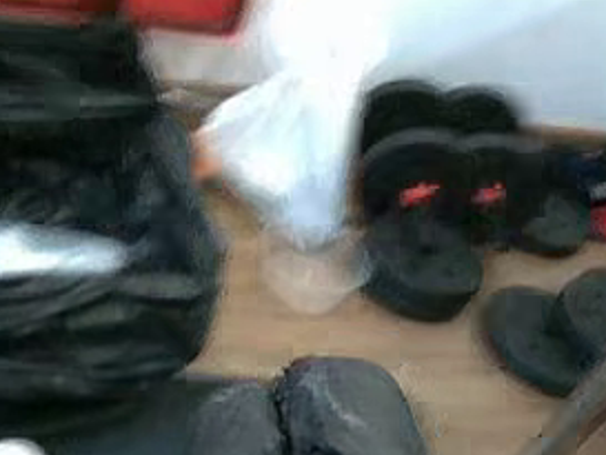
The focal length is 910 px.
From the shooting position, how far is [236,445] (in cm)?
8.4

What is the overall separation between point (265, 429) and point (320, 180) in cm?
136.0

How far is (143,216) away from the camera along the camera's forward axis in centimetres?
111.2

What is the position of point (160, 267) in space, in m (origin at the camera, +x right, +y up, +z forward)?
(-0.169, -0.048, 1.059)

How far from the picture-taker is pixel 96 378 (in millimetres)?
998

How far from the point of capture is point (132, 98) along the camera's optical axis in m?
1.090

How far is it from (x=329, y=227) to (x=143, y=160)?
422mm

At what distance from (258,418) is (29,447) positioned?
3.127ft

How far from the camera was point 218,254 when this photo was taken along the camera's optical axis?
1.060 metres

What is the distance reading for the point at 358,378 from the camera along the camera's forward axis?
92 mm

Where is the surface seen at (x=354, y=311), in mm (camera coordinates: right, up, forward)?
(76, -131, 1400)

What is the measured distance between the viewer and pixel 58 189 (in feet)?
3.972

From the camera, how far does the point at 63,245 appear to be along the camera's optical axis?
1.042 metres

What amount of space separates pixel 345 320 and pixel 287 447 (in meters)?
1.301

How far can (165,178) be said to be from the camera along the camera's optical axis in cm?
109.6

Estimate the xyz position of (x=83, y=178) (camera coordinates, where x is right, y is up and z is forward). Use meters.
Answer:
(-0.300, 0.066, 1.215)
